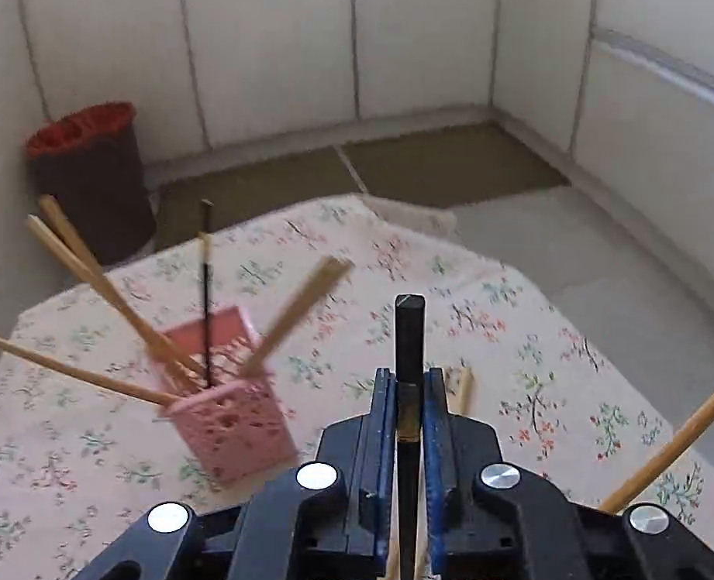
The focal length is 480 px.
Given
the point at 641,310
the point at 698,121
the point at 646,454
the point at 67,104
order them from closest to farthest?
the point at 646,454 < the point at 698,121 < the point at 641,310 < the point at 67,104

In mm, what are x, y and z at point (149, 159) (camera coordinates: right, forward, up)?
(-540, 1114, 323)

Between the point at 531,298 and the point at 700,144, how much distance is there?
0.51m

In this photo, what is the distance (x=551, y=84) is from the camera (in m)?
0.98

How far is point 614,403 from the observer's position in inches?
13.38

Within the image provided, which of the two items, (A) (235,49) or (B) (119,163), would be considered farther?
(A) (235,49)

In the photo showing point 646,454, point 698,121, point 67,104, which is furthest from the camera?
point 67,104

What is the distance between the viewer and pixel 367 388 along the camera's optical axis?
0.38 m

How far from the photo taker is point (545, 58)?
3.180ft

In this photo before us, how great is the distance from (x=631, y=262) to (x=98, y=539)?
38.10 inches

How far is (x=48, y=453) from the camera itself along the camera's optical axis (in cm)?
33.9

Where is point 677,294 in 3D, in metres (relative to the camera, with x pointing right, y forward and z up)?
(0.612, 0.770, -0.015)

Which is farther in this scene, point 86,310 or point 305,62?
point 305,62

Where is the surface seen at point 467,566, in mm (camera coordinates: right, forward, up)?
(16, 65, -44)

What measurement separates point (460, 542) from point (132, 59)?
116.9 cm

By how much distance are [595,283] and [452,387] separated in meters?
0.58

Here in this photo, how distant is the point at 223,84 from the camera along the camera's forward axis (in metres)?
1.04

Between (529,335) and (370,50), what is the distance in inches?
37.15

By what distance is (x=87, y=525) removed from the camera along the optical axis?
0.29 metres

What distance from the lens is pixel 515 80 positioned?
1117 mm

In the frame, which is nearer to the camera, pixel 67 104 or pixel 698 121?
pixel 698 121

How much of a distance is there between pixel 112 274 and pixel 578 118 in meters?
0.95

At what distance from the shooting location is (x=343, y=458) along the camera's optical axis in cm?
9.0
